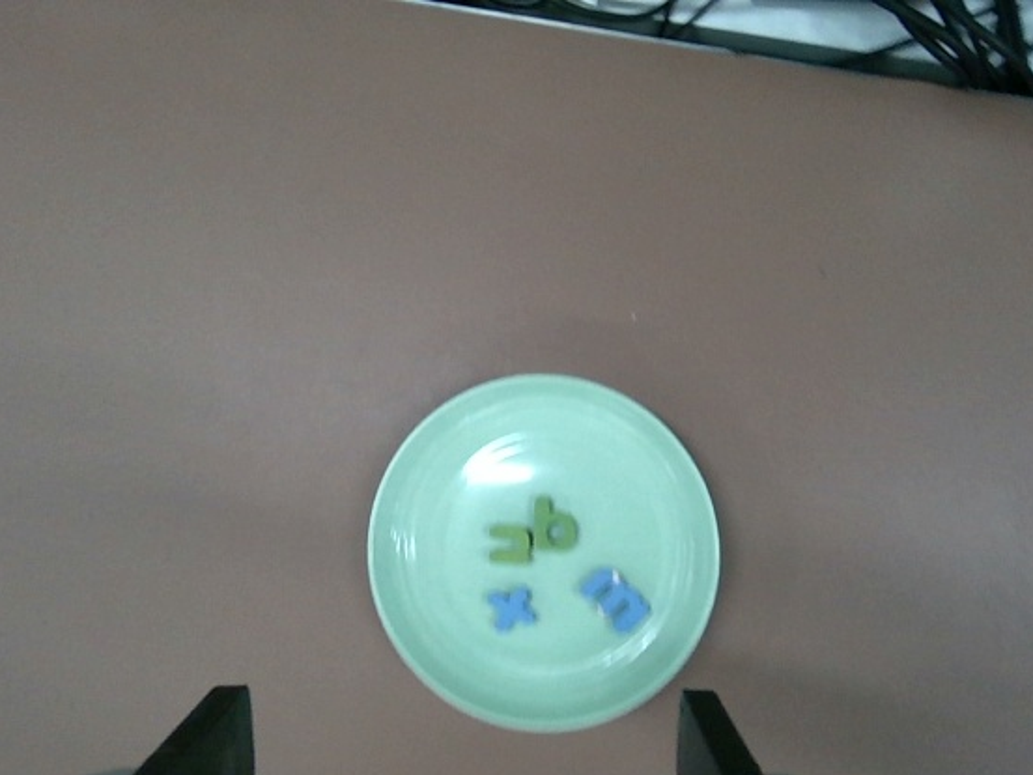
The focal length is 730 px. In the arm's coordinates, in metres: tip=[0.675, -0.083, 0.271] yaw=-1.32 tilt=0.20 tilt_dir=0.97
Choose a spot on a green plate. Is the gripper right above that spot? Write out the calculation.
Green plate: at (518, 443)
Spot straight below the gripper: (554, 587)
Gap right in the image ~ -0.019 m
Gap up in the image ~ 0.085 m
Image right, in the arm's axes = (cos(yaw), sin(yaw)) = (cos(-1.32), sin(-1.32)) = (0.248, -0.969)
Image up, in the arm's axes = (-sin(yaw), cos(yaw)) = (0.969, 0.248)
Move = gap right * image right + gap up * image up = -0.019 * (0.248, -0.969) + 0.085 * (0.969, 0.248) = (0.078, 0.039) m
Target = tip + move = (0.675, -0.083) + (0.078, 0.039) = (0.753, -0.044) m
Length of the move = sqrt(0.078**2 + 0.039**2) = 0.087 m
Lined up (within 0.02 m)? 0.087 >= 0.02, so no
